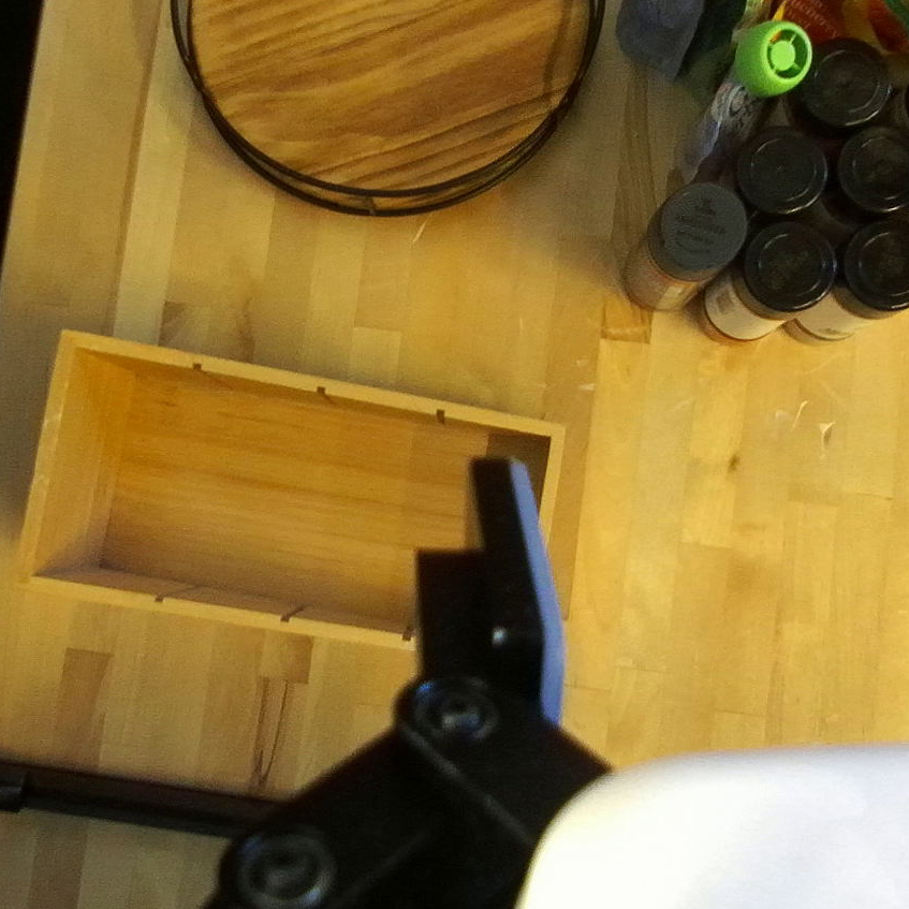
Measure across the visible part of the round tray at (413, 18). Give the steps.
Actual span ≈ 24.9 cm
Opposite edges: (171, 18), (601, 18)
Span in pixels = 601 − 171 = 430 px
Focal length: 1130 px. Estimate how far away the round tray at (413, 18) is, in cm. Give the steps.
Distance from the camera = focal length × actual span ÷ span in pixels = 1130 × 24.9 ÷ 430 = 65.4 cm
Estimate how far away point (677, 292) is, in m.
0.583
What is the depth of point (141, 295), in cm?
66.2
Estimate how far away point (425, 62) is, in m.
0.636
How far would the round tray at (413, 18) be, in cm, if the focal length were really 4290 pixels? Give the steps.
Distance from the camera = focal length × actual span ÷ span in pixels = 4290 × 24.9 ÷ 430 = 248.4 cm
